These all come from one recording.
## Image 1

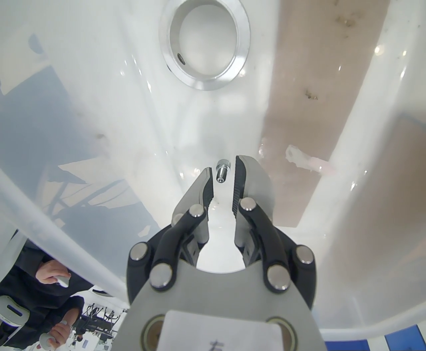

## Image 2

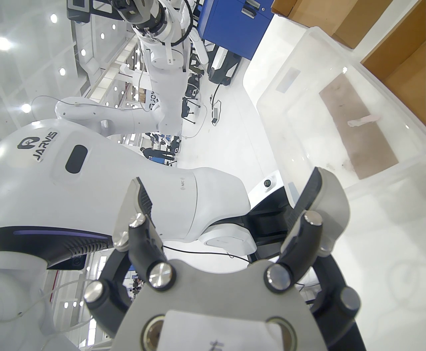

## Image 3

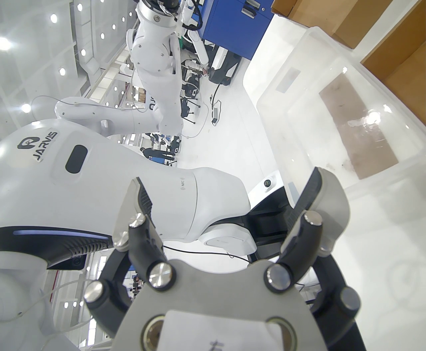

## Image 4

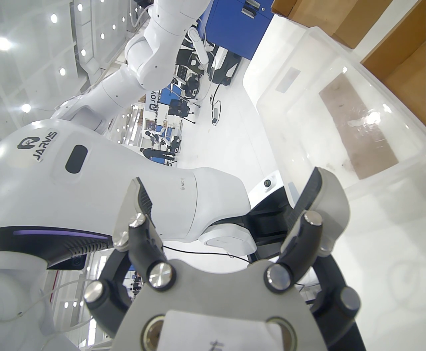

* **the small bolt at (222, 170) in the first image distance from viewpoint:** 5.3 inches
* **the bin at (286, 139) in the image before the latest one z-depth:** 16.5 inches
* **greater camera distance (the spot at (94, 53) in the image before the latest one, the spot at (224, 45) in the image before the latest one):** The spot at (94, 53) in the image before the latest one
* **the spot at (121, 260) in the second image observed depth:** 2.9 inches
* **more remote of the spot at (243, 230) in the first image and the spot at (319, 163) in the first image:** The spot at (319, 163) in the first image
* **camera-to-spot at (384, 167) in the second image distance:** 9.7 inches
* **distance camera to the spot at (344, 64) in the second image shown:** 12.5 inches
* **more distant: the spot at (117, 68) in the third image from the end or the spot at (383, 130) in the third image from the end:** The spot at (117, 68) in the third image from the end
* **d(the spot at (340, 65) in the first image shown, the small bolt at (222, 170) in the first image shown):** 4.0 inches
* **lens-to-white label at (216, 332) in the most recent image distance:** 1.8 inches
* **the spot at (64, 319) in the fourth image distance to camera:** 113.7 inches
